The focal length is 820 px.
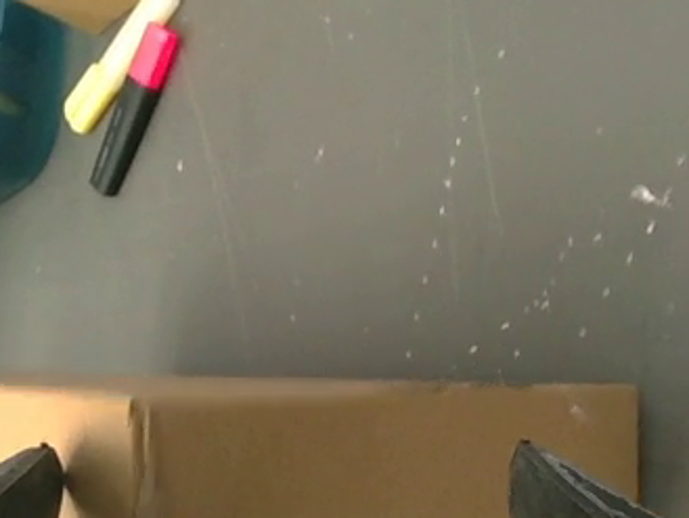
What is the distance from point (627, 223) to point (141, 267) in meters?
0.29

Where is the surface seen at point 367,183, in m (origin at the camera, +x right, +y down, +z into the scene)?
(0.010, -0.032, 0.365)

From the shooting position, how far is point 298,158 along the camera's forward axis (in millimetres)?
400

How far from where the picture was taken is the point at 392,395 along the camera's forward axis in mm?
175

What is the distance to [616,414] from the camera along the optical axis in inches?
9.80

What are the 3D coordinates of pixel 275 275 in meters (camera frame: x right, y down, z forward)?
(-0.033, 0.009, 0.395)

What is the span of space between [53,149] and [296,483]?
0.49 metres

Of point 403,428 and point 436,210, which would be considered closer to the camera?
point 403,428

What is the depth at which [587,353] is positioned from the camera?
0.916ft

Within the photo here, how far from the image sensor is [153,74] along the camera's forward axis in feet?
1.59

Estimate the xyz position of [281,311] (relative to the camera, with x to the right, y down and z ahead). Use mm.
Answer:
(-30, 25, 387)

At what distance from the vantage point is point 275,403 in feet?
0.49

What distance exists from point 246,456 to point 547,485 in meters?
0.05

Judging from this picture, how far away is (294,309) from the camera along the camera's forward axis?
382 mm

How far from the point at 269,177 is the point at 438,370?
0.15 metres

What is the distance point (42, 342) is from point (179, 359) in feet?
0.52

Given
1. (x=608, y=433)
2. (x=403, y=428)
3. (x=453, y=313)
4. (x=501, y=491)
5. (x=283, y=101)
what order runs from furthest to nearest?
(x=283, y=101)
(x=453, y=313)
(x=608, y=433)
(x=501, y=491)
(x=403, y=428)

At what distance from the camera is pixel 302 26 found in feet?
1.37

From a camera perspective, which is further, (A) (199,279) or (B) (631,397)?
(A) (199,279)

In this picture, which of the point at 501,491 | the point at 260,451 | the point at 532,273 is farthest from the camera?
the point at 532,273

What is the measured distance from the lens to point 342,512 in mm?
160

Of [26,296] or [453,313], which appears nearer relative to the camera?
[453,313]

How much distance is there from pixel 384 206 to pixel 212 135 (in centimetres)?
13.9
